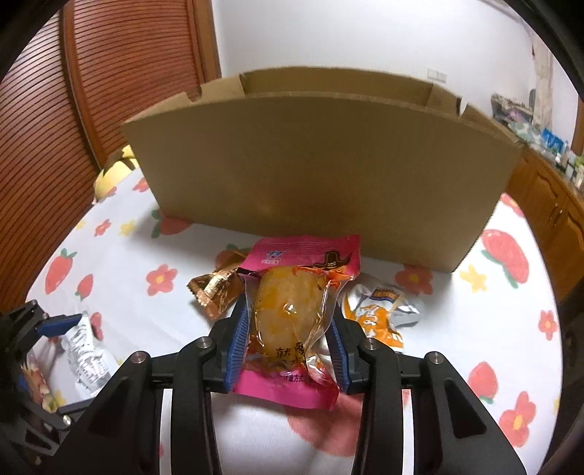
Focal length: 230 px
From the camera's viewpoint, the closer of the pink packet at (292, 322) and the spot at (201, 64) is the pink packet at (292, 322).
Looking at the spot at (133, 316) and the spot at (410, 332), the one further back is the spot at (133, 316).
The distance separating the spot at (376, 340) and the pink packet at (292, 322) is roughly 1.4 inches.
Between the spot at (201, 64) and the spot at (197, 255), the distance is 48.2 inches.
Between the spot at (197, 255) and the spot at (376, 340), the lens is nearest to the spot at (376, 340).
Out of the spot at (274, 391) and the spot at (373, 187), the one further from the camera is the spot at (373, 187).
